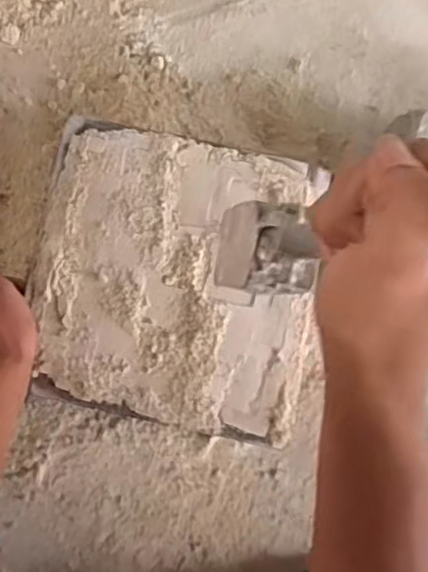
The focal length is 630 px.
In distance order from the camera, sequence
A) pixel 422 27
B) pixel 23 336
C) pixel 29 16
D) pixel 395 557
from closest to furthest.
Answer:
pixel 395 557 → pixel 23 336 → pixel 29 16 → pixel 422 27

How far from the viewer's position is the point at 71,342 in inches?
20.39

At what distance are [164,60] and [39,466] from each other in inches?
17.41

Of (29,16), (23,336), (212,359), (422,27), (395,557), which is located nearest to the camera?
(395,557)

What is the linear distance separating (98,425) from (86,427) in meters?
0.012

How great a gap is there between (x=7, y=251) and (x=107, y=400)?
20.6 centimetres

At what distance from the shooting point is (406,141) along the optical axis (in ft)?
0.874

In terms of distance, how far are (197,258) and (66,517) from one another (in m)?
0.296

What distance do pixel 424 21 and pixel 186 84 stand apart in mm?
279

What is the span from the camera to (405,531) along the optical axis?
0.304m

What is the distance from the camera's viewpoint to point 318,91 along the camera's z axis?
69.9 centimetres

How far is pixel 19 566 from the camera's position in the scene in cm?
62.5

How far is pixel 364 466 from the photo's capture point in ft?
1.007

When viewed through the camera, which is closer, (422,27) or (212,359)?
(212,359)

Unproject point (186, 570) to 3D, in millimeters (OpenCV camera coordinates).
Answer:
(-32, 267, 648)

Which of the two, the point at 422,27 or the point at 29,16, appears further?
the point at 422,27

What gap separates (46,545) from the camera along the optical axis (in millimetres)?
631

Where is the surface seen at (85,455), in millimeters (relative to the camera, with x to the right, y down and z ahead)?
(-129, 163, 630)

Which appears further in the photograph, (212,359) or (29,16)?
(29,16)

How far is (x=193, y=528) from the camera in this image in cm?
65.2

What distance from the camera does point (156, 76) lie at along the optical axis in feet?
2.174

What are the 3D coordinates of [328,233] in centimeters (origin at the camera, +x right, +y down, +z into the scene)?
(5.0, -2.5, 29.4)

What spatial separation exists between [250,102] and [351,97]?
4.40 inches
